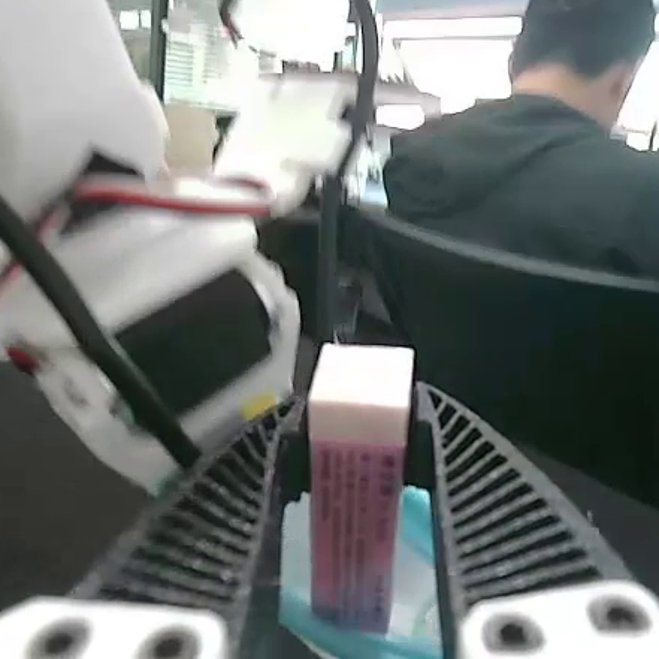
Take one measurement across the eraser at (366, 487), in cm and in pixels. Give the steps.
True size: about 1.6 cm
Edges: (311, 483), (401, 490)
Size in the image = sqrt((401 - 311)^2 + (490 - 483)^2) = 90 px
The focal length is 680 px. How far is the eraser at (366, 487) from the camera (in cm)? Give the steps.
Distance = focal length * true size / size in the image = 680 * 1.6 / 90 = 12.1 cm
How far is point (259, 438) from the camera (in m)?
0.111
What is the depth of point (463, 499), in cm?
9.6
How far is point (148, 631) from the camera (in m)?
0.070
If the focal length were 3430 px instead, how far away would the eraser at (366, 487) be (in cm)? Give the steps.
Distance = focal length * true size / size in the image = 3430 * 1.6 / 90 = 61.0 cm
